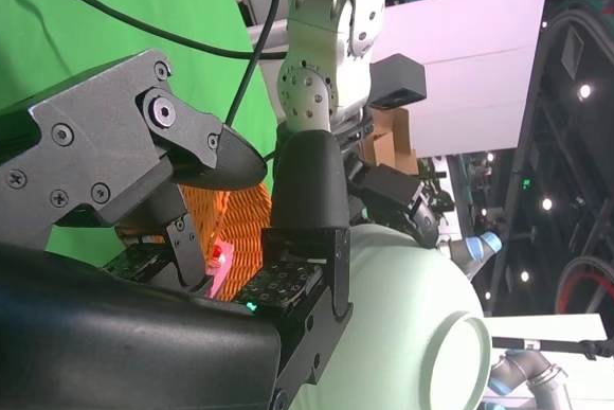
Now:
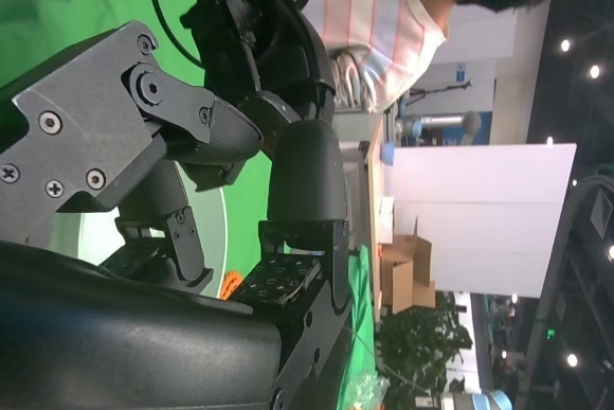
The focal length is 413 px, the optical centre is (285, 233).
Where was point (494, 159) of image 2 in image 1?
[463, 8]
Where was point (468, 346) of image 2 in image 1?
[451, 209]
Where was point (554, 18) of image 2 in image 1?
out of view
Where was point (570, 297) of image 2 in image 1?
[543, 145]
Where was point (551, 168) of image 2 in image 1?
[522, 8]
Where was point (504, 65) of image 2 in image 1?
out of view
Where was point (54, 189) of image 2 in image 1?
on the gripper
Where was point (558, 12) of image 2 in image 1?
out of view
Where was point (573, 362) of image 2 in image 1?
[548, 206]
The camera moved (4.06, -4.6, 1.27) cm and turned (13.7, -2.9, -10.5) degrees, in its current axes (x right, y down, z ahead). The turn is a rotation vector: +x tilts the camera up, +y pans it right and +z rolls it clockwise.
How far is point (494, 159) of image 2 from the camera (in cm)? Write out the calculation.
Match in image 1: (463, 8)
Lens distortion: small
Without the rotation = (463, 8) rotated by (-13.7, 2.9, 10.5) degrees = (499, 153)
Shift in y = 153 - 159 = -6 px, too small to triangulate
Estimated depth ≈ 232.0 cm
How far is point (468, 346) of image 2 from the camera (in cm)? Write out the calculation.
Match in image 1: (451, 209)
Lens distortion: small
Without the rotation = (451, 209) rotated by (-13.7, 2.9, 10.5) degrees = (473, 343)
Shift in x = 473 - 468 = 5 px, too small to triangulate
Estimated depth ≈ 416.4 cm
